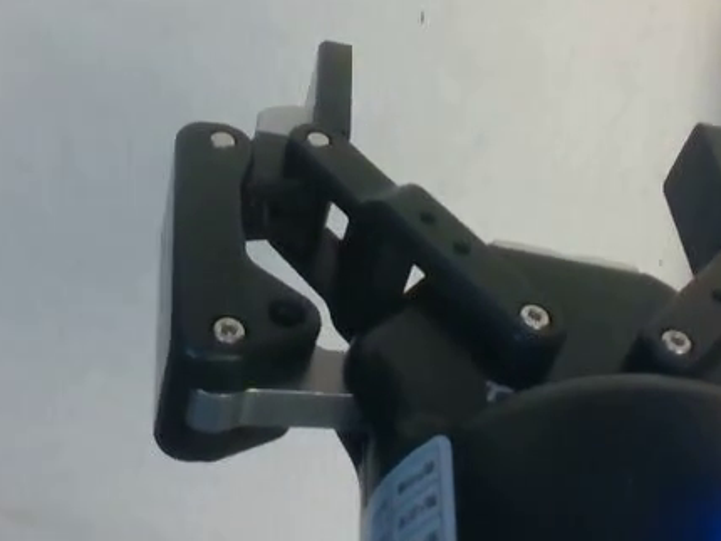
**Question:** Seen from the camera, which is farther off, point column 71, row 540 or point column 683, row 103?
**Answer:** point column 71, row 540

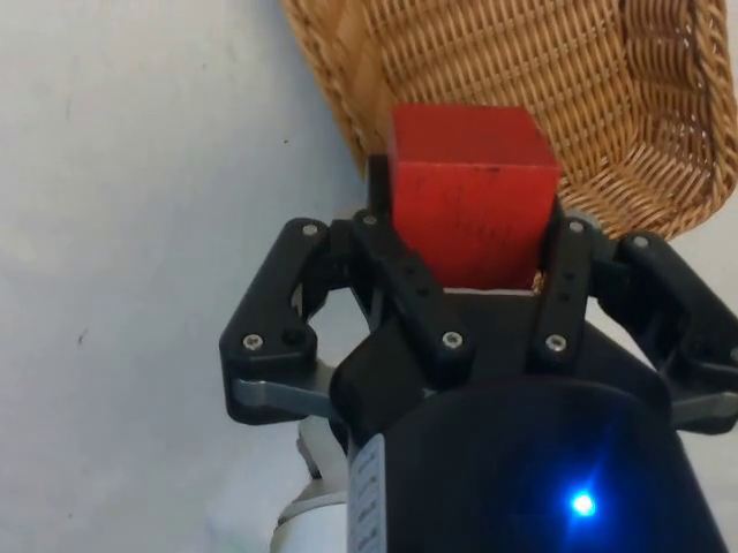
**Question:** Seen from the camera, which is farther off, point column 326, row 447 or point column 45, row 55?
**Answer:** point column 326, row 447

